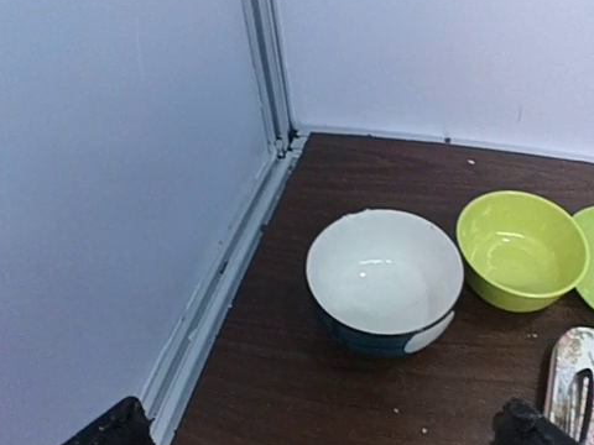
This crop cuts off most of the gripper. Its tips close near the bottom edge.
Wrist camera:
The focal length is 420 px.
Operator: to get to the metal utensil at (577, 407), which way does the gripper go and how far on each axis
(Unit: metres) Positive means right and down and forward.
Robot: 0.184, 0.139, 0.098
